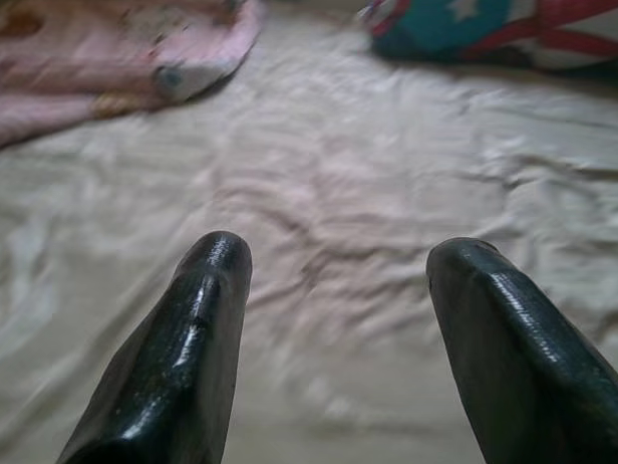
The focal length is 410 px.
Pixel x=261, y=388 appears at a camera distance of 33.6 cm.
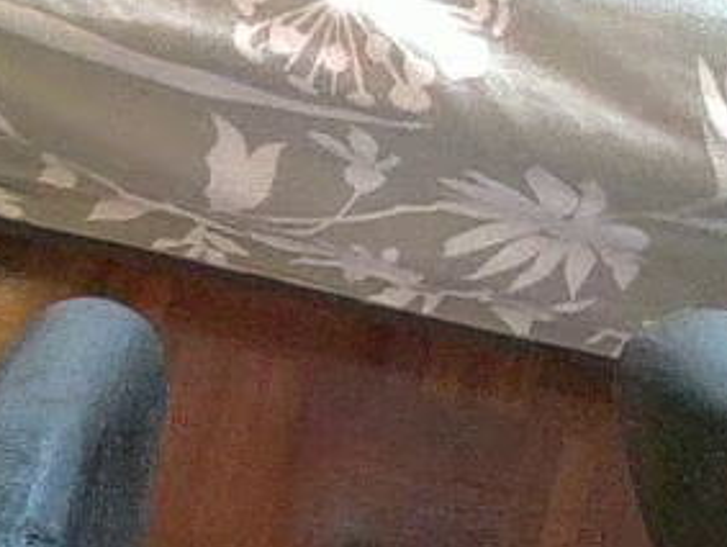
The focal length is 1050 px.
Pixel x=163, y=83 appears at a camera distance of 33.5 cm.
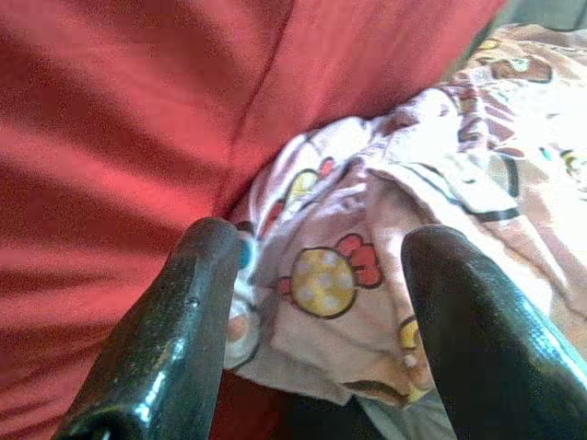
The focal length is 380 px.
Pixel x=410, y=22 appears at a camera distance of 40.2 cm.
